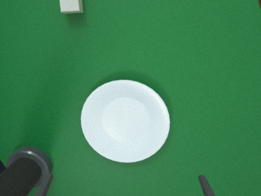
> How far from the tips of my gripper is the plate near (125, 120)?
The gap is 25.6 centimeters.
